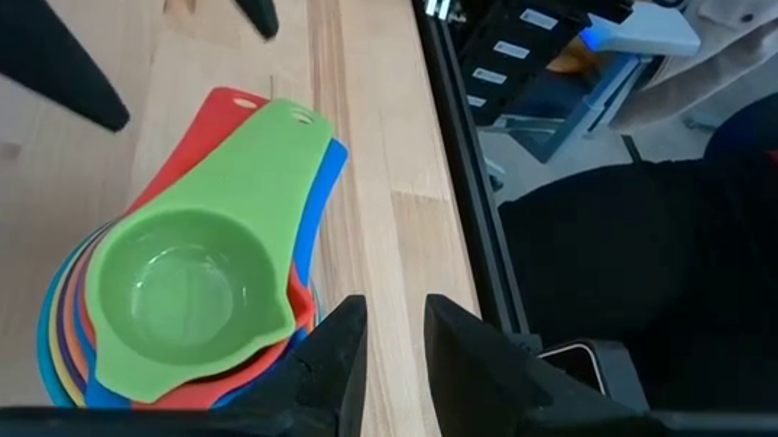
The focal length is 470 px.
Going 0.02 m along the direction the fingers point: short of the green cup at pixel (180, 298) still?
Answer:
yes
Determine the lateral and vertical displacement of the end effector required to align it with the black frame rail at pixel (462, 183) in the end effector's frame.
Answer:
right 0.065 m and down 0.022 m
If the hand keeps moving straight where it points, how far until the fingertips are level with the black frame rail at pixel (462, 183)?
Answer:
0.213 m
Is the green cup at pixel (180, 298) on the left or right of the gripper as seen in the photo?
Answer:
left
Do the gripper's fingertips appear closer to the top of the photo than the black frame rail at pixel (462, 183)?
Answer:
no
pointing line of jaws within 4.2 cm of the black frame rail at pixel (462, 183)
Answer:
no
